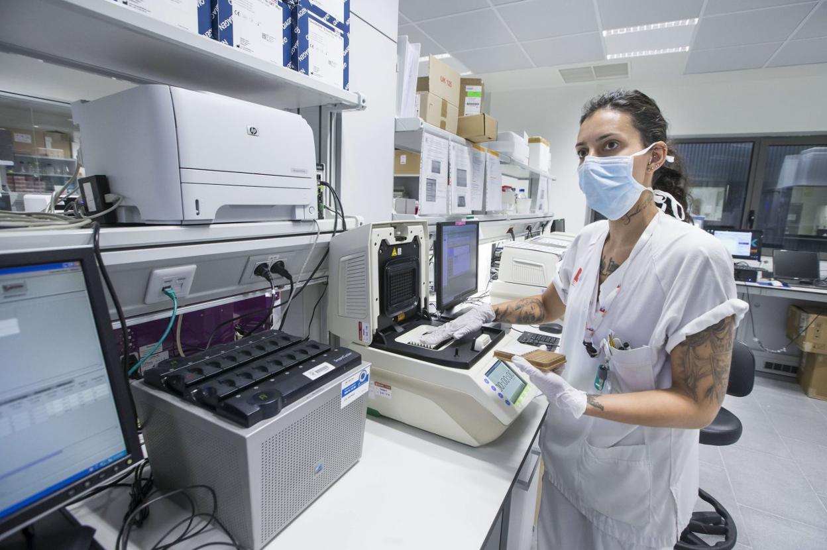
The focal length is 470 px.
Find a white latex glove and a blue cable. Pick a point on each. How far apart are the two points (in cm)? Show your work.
White latex glove: pixel (553, 387), depth ≈ 93.0 cm
Blue cable: pixel (165, 332), depth ≈ 91.8 cm
Offset in the image plane ≈ 77.6 cm
Depth offset = 93.0 - 91.8 = 1.2 cm
Total distance = √(offset in the image plane² + depth offset²) = √(77.6² + 1.2²) = 77.6 cm
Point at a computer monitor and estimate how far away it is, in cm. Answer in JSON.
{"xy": [455, 262], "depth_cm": 153.4}
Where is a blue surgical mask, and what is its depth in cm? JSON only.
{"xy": [610, 183], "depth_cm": 103.5}
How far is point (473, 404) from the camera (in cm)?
96.0
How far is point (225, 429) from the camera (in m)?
0.70
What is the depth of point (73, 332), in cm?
63.8
